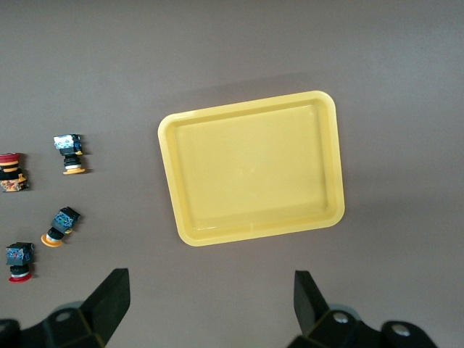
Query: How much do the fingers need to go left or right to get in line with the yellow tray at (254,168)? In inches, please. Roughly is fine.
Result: About 2 in right.
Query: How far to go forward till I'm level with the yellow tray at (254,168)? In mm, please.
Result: Still 404 mm.
